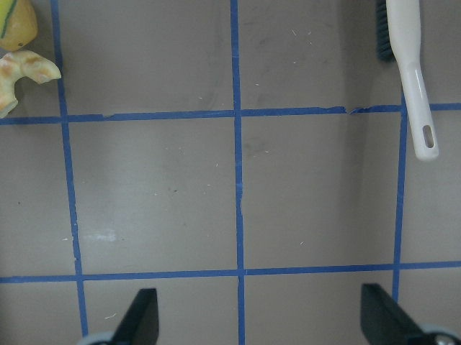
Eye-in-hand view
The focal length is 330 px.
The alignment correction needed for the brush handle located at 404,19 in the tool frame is 196 mm to the right and 220 mm up.
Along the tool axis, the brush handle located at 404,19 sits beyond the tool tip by 273 mm.
